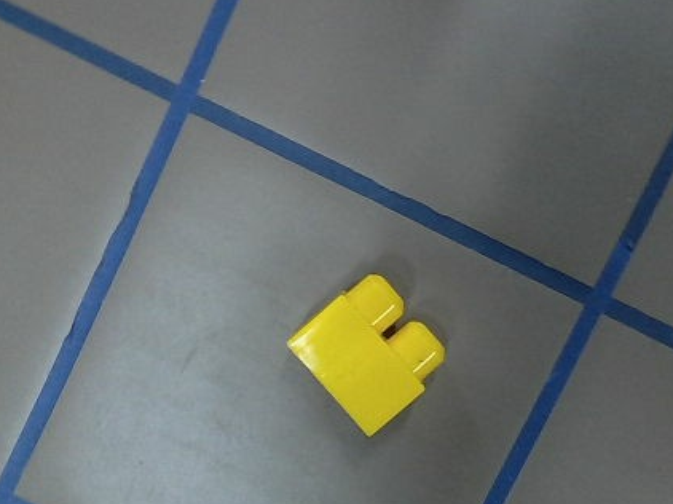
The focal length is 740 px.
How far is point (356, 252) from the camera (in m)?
0.39
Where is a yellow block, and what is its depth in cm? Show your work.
Position in the image: (372, 372)
Endpoints: (328, 304), (412, 400)
Size in the image = √((412 - 328)² + (400 - 304)²) = 128 px
Physical size ≈ 6.3 cm
Depth = focal length × physical size / size in the image = 740 × 6.3 / 128 = 36.4 cm
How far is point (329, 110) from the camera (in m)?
0.39
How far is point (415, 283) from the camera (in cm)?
39.2
